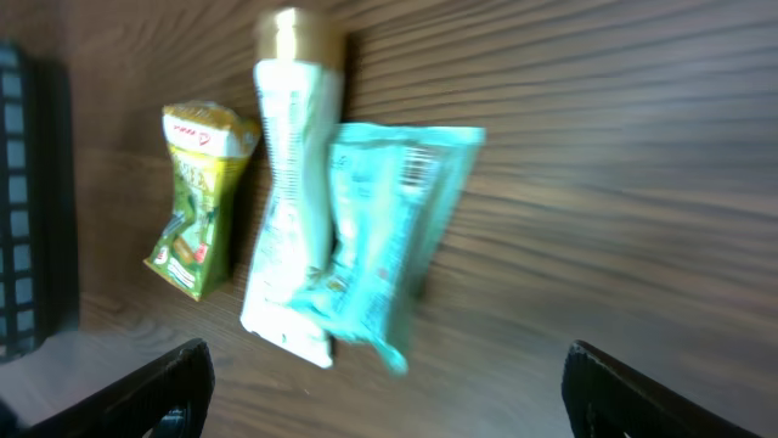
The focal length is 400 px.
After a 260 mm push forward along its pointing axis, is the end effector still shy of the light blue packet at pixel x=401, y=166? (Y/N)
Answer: N
